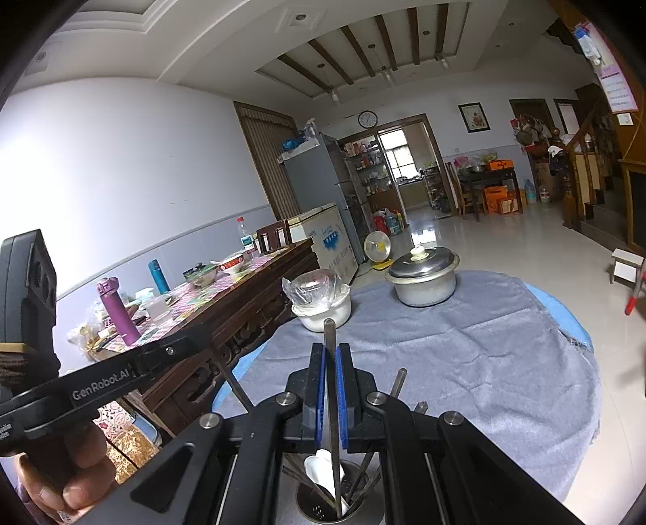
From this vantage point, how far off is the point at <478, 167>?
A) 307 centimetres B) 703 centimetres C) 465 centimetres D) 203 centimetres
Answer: A)
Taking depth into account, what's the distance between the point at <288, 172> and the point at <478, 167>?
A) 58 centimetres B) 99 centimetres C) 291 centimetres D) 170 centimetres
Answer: C)
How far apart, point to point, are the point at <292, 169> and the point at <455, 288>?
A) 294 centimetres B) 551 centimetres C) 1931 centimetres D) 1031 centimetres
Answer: A)
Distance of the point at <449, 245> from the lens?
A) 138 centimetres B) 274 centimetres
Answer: B)
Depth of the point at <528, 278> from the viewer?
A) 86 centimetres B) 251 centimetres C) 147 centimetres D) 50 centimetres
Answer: C)
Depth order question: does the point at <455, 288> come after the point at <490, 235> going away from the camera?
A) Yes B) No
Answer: B)
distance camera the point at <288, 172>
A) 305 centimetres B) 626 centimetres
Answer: A)
